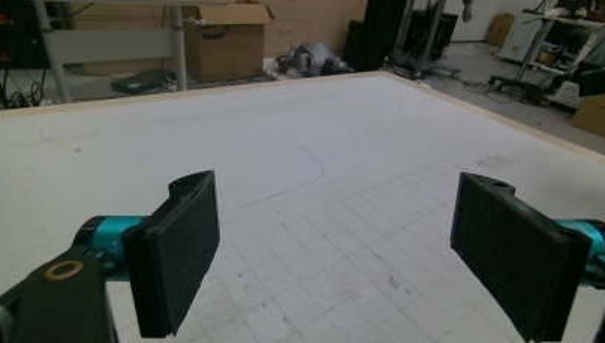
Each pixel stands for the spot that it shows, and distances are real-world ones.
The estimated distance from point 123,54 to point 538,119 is 2.96 meters.
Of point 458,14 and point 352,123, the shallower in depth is point 352,123.
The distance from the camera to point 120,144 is 0.30 meters.
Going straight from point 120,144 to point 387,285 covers 0.26 meters.
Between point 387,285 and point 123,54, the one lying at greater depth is point 123,54.
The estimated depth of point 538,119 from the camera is 2.58 meters.
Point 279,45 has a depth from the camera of 2.92 meters.
